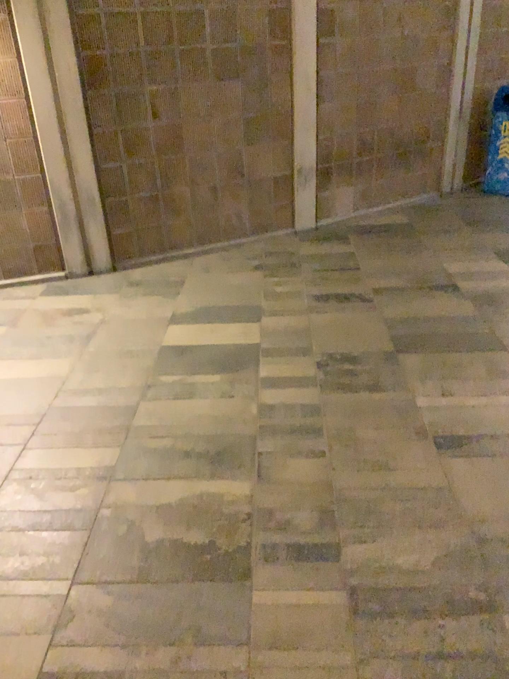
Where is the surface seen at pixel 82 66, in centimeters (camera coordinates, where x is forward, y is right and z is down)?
(394, -119, -185)

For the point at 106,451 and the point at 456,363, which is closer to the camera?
the point at 106,451

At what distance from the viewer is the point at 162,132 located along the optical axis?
14.3 ft

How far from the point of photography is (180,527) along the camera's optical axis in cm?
209

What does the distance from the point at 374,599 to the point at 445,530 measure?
1.34 feet

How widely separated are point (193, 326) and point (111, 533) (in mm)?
1710

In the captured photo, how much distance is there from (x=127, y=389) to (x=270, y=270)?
1.83 m

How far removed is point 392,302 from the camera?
3771 millimetres

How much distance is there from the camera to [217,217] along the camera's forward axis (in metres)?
4.87

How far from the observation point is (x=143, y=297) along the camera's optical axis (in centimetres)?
406

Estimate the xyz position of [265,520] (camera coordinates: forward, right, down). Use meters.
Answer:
(2.10, 0.04, 0.70)

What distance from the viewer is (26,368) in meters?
3.21

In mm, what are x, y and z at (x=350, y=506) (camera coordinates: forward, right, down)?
(2141, 365, 660)

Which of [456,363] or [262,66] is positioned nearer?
[456,363]

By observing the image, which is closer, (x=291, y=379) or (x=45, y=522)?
(x=45, y=522)

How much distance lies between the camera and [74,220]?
14.2 ft

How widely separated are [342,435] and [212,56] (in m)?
3.19

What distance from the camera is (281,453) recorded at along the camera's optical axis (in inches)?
96.2

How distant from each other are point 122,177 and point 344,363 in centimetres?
239

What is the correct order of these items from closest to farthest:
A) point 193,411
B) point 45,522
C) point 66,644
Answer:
point 66,644
point 45,522
point 193,411

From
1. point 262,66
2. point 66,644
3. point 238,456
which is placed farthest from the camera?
point 262,66

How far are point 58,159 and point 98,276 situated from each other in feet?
2.99

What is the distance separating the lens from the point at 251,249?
16.0ft
